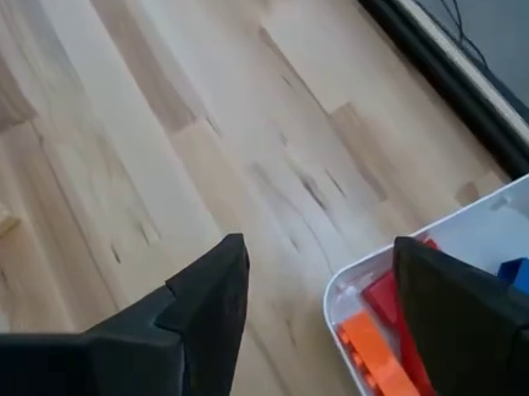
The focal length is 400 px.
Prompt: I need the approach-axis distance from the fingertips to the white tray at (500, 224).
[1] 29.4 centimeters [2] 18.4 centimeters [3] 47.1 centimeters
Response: 2

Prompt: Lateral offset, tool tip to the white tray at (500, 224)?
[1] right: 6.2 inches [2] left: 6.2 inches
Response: 1

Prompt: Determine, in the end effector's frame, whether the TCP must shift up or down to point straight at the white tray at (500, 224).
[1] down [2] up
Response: 1

